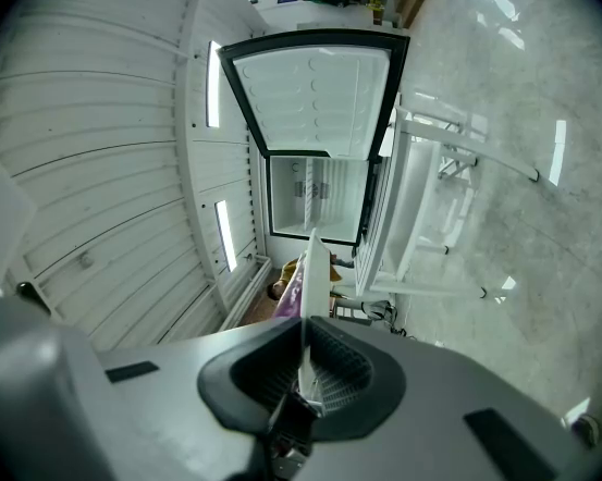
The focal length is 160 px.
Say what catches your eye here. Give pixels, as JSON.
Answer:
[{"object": "plate", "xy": [311, 268]}, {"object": "eggplant", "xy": [287, 288]}]

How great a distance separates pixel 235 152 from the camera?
2.80 m

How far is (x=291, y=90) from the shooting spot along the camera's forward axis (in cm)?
36.2

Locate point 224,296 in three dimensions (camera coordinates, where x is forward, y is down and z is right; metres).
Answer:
(2.823, 1.033, -1.413)

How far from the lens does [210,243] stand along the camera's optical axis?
8.387ft

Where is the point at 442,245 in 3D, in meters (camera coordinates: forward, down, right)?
(1.090, 0.042, 1.162)

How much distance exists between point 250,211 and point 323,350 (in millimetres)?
3976

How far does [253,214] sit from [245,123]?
2.04m

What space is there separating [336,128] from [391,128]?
204 mm

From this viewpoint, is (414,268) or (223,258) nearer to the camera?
(414,268)

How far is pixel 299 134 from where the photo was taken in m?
0.51

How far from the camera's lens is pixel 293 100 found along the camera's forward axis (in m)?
0.39

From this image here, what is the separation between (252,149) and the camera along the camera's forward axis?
3.21 metres

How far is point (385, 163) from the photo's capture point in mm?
523

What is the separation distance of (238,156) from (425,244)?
10.918ft

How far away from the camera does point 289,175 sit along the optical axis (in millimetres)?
862

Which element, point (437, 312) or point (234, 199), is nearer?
point (437, 312)

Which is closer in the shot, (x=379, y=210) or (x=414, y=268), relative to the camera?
(x=379, y=210)
